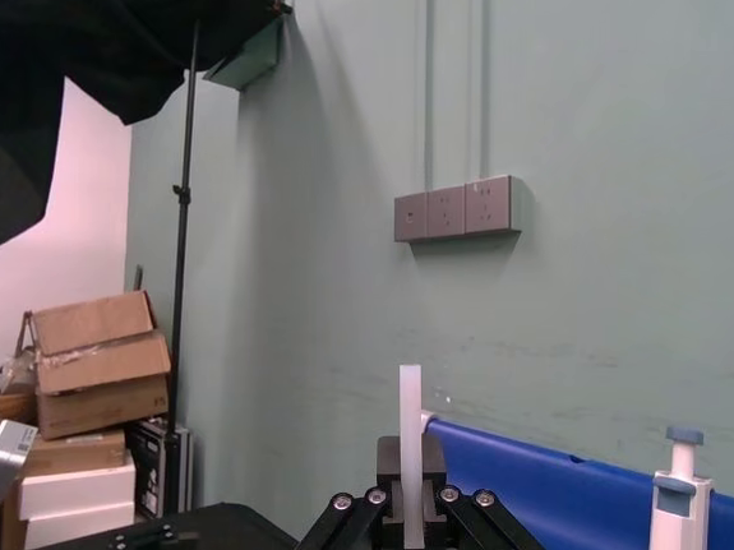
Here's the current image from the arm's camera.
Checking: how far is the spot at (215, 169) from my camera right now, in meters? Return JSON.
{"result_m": 1.70}
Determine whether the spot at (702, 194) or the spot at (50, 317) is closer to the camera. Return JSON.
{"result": "spot at (702, 194)"}
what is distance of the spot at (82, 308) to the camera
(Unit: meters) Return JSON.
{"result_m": 1.70}
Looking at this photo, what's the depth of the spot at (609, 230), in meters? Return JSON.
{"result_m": 0.69}
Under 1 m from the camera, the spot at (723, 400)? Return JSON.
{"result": true}
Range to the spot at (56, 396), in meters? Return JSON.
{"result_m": 1.63}
